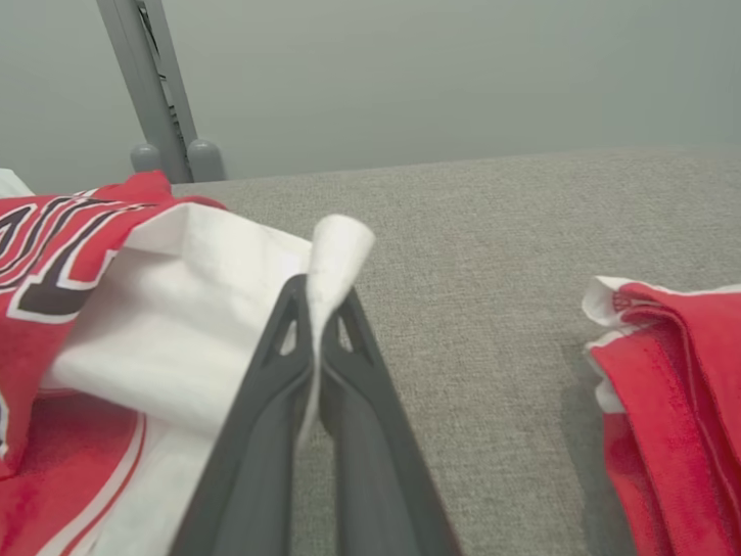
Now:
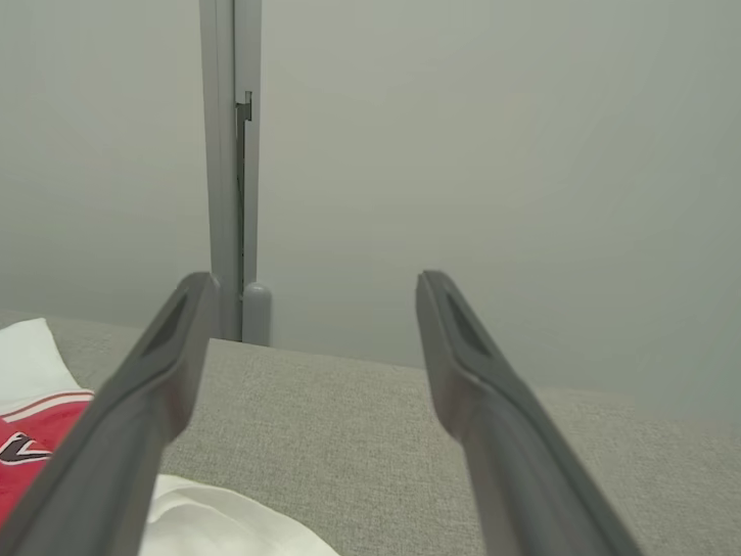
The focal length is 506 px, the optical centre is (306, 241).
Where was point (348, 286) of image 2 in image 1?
[301, 121]
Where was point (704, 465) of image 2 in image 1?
[730, 186]
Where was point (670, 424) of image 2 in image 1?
[682, 156]
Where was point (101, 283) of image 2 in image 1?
[31, 180]
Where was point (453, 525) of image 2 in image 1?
[436, 299]
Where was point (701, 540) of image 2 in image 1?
out of view
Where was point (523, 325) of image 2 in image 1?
[500, 123]
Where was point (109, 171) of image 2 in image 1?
out of view
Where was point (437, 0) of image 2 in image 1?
out of view
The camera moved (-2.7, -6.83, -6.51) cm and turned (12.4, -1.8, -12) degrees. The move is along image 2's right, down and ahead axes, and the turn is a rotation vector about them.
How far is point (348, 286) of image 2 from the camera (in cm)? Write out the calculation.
Match in image 1: (301, 121)
Lens distortion: small
Corrected for the turn = (301, 121) rotated by (-12.4, 1.8, 12) degrees = (330, 235)
Disparity in y = 235 - 286 = -51 px
Pixels from centre = 235 - 241 = -6 px
Depth = (focal length * move down - pixels from centre * move ahead) / disparity = (506 * (-6.83) - (-6) * (-6.51)) / (-51) = (-3455.98 - 39.06) / (-51) = -3495.04 / (-51) = 68.5 cm
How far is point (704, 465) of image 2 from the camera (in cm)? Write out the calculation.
Match in image 1: (730, 186)
Lens distortion: too large to triangulate
Depth: about 31.4 cm
